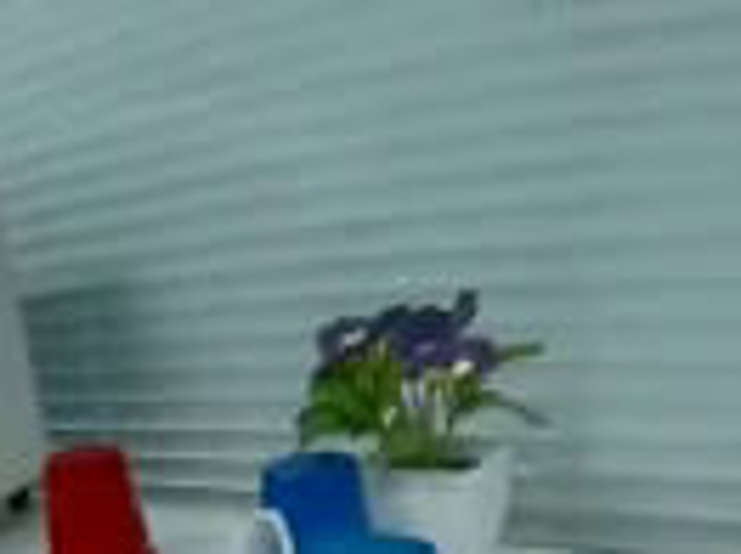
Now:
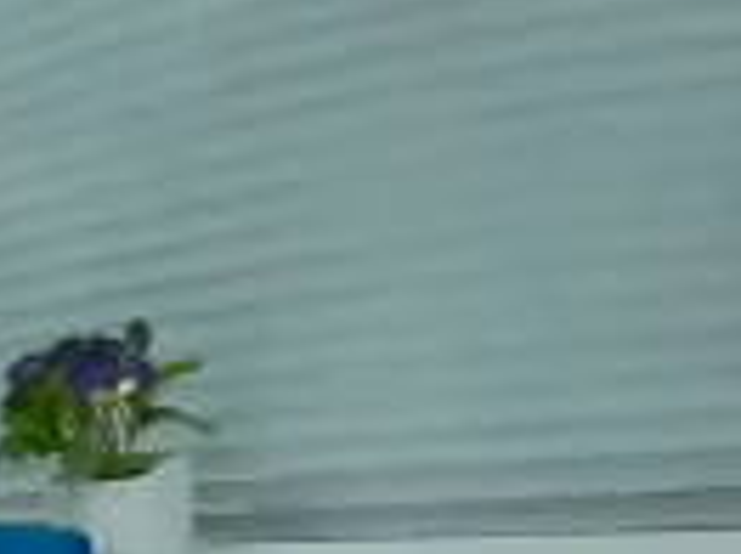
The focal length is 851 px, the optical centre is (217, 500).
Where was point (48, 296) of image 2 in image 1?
[329, 255]
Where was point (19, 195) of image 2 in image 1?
[319, 143]
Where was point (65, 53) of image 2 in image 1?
out of view
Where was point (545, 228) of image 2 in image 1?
out of view
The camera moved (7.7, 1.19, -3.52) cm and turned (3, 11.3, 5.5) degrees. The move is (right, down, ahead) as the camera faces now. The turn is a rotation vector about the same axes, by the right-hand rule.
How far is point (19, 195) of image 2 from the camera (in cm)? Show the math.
In image 1: (319, 143)
Lens distortion: too large to triangulate
Estimated depth ~ 56.3 cm
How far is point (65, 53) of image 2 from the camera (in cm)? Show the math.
In image 1: out of view, so can't triangulate
Estimated depth ~ 52.2 cm
